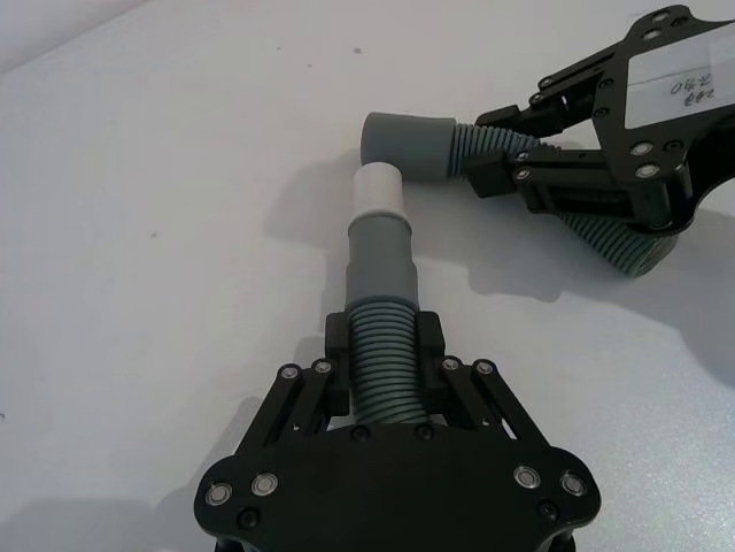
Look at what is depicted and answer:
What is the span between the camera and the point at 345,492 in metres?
0.096

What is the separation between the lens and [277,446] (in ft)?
0.351

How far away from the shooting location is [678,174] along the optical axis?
12.8 centimetres

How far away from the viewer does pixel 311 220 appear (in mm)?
225

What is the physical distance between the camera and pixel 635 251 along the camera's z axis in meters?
0.174

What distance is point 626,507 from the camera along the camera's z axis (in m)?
0.146

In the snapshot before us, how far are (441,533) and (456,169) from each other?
154 millimetres

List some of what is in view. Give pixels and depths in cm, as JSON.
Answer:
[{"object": "white spigot", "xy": [379, 190], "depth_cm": 18.5}]

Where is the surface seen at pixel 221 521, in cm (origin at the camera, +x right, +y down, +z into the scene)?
(-3.0, 4.9, 9.1)

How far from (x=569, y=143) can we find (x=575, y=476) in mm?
187

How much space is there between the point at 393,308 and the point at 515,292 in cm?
5.9

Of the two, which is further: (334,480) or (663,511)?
(663,511)

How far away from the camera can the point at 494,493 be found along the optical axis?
9.7cm

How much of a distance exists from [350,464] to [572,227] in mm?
146

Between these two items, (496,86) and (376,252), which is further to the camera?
(496,86)

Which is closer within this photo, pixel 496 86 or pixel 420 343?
pixel 420 343

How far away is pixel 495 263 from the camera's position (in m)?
0.197

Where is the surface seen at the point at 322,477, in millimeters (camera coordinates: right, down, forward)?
(-10, 44, 99)
